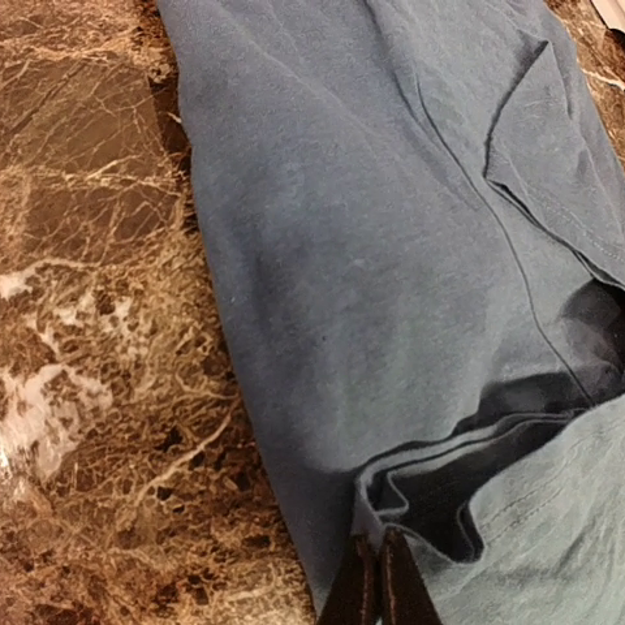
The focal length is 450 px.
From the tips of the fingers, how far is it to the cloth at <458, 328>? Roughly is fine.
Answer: 6 cm
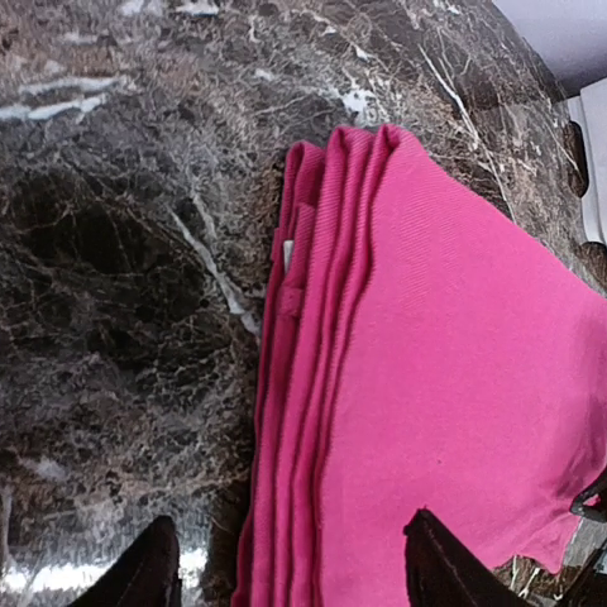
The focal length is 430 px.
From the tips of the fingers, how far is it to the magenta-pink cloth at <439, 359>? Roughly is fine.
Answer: 13 cm
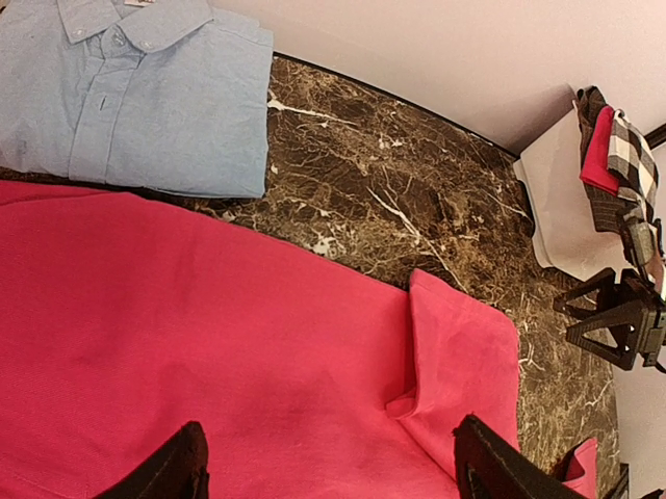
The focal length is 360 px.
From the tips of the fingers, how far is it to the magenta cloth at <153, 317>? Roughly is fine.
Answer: 17 cm
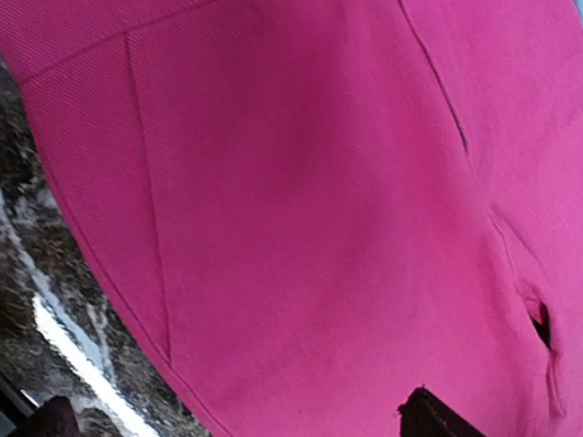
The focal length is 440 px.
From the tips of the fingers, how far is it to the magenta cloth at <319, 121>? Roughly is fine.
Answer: 14 cm
